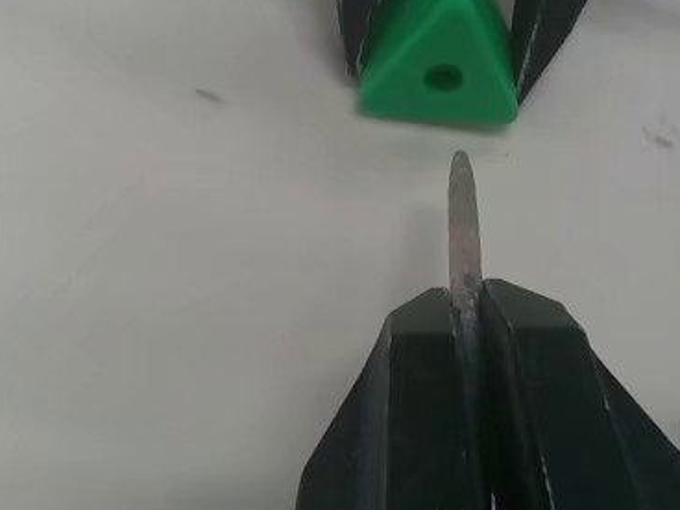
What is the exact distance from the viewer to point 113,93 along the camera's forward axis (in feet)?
0.476

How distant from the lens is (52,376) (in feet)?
0.382

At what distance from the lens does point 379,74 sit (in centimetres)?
14.2

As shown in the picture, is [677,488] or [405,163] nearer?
[677,488]

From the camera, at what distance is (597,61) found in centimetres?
16.3

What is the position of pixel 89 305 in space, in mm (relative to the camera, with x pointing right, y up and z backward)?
(-40, -8, -123)

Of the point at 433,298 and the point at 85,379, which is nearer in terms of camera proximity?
the point at 433,298

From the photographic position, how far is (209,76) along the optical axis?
149mm

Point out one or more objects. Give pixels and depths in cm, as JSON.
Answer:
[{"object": "green triangular block", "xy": [440, 48], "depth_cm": 13.7}]

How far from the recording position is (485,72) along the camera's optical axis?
0.457 ft

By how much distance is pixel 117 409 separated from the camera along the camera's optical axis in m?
0.115

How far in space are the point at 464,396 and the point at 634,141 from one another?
10.3 centimetres

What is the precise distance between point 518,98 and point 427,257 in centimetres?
4.1

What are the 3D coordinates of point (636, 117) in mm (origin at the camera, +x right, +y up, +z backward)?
(66, 30, -155)

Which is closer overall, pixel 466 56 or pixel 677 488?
pixel 677 488

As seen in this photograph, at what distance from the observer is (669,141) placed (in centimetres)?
15.2

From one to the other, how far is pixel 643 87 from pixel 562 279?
2.28 inches

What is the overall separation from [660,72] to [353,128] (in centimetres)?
7.6
